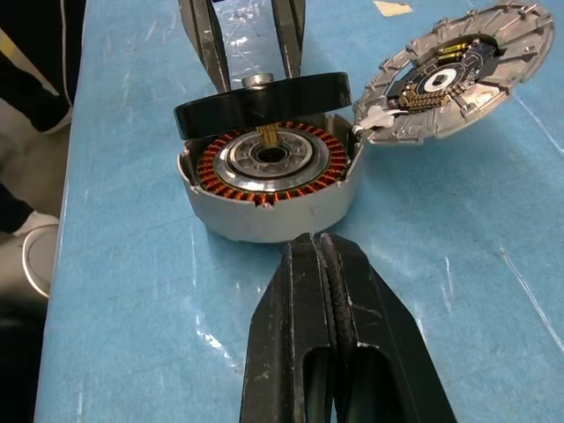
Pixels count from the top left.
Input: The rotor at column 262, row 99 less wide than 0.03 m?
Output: Yes
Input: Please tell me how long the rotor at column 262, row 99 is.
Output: 0.071 m
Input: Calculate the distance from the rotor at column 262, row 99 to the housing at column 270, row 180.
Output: 0.042 m
